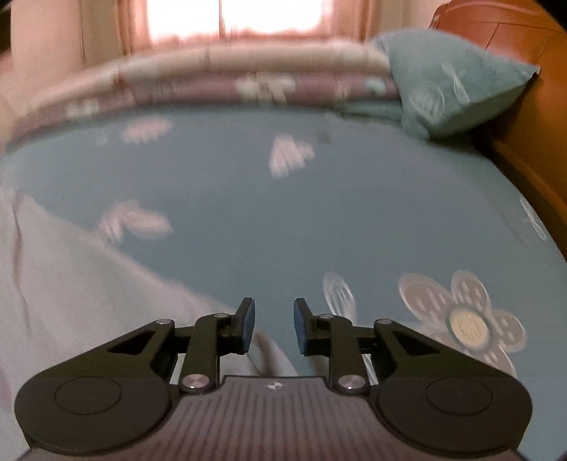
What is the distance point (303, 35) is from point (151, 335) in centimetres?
215.8

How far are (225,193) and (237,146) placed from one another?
16.2cm

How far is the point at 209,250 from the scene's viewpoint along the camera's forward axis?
0.877 feet

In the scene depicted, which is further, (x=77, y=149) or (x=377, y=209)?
(x=77, y=149)

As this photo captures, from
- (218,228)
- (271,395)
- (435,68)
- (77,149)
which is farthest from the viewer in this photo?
(77,149)

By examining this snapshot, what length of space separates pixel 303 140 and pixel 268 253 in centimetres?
30.6

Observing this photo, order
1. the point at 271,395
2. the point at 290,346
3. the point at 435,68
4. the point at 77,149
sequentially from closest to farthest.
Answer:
the point at 271,395
the point at 290,346
the point at 435,68
the point at 77,149

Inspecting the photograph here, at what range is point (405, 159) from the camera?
0.436 m

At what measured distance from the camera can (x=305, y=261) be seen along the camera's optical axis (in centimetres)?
25.8

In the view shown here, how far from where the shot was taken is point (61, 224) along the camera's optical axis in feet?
0.967

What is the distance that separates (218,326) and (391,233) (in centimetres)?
25.5

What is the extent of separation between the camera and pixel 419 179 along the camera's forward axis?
1.257 feet

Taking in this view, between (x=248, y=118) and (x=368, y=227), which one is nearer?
(x=368, y=227)

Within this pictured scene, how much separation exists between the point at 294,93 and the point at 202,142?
0.318 m

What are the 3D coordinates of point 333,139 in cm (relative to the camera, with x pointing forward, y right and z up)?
(49.3, 11.3, 21.0)

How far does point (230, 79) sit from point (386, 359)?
30.81 inches

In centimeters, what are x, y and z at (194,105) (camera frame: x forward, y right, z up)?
(67.9, -24.4, 41.1)

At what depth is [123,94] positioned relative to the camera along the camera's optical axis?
27.03 inches

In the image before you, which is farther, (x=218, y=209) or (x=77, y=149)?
(x=77, y=149)

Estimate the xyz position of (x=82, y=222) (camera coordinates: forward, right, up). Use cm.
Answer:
(30.0, -27.6, 3.0)

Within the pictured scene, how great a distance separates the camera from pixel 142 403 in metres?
0.046

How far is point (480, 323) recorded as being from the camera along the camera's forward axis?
0.193 m

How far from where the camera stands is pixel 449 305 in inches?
8.41
